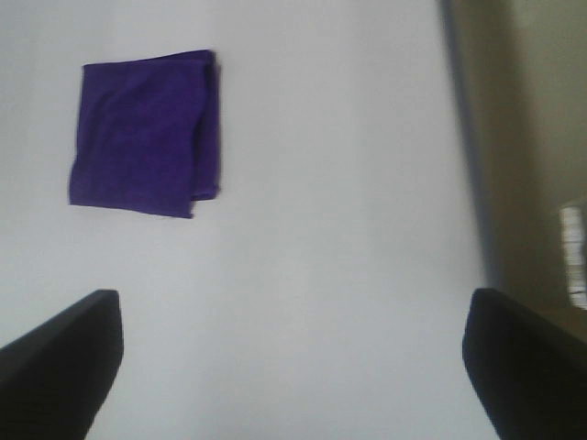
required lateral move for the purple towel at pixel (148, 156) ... Left.
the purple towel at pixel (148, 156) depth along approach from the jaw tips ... 37cm.
